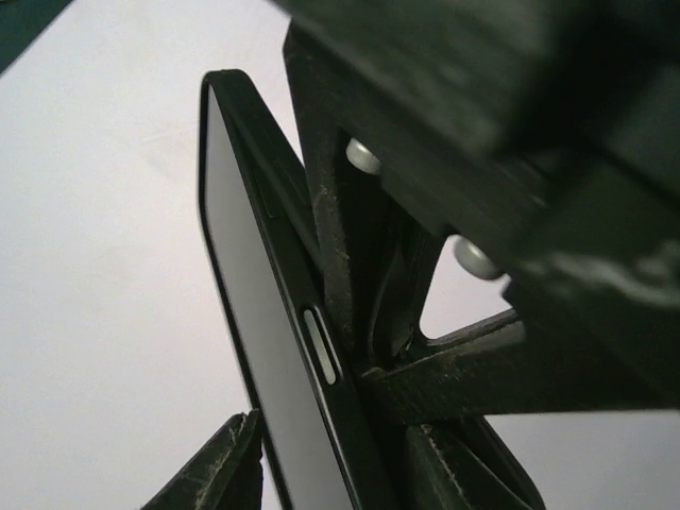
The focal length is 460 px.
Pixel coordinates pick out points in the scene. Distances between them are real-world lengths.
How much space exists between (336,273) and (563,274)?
0.156 feet

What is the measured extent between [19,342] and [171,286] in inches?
7.02

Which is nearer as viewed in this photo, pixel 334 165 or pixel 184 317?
pixel 334 165

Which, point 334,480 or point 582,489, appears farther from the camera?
point 582,489

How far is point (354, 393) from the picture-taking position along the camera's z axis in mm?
90

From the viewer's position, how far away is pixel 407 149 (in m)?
0.053

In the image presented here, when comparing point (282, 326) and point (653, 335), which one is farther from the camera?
point (282, 326)

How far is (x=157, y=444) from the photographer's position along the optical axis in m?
0.459

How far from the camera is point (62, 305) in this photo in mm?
475

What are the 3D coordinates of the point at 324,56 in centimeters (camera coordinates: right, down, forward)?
(-0.2, -2.5, 5.9)

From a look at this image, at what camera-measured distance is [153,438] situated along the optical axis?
46.0cm

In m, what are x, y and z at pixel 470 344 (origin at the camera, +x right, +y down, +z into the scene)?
(0.018, 0.013, 0.065)

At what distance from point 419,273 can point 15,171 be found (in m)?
0.546

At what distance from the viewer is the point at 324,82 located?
61mm

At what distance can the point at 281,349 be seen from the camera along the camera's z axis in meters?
0.108

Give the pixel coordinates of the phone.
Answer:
(276, 351)

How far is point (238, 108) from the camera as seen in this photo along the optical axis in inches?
4.90

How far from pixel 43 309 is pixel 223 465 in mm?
509
